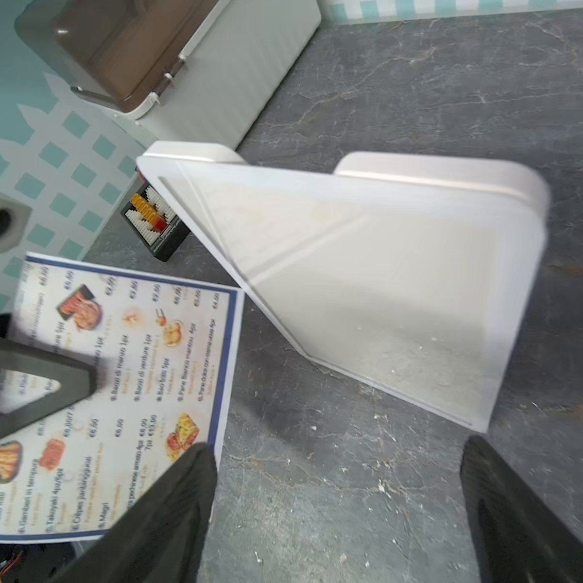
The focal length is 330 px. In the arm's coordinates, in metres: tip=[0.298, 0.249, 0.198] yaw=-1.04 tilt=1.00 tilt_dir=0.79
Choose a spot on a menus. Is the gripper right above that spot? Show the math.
Menus: pixel (154, 329)
Where the gripper would land: (426, 468)
Offset right in the picture ~ -0.129 m
Offset up in the picture ~ 0.067 m
Picture right, in the arm's axes = (cos(yaw), sin(yaw)) = (cos(-1.04), sin(-1.04)) = (0.506, -0.862)
Picture up, in the arm's axes = (-sin(yaw), cos(yaw)) = (0.862, 0.506)
Move = offset right * picture right + offset up * picture up = -0.129 * (0.506, -0.862) + 0.067 * (0.862, 0.506) = (-0.008, 0.145) m
Target = tip + move = (0.298, 0.249) + (-0.008, 0.145) = (0.290, 0.394) m
Length of the move = sqrt((-0.008)**2 + 0.145**2) = 0.145 m
Lined up (within 0.02 m)? 0.145 >= 0.02, so no
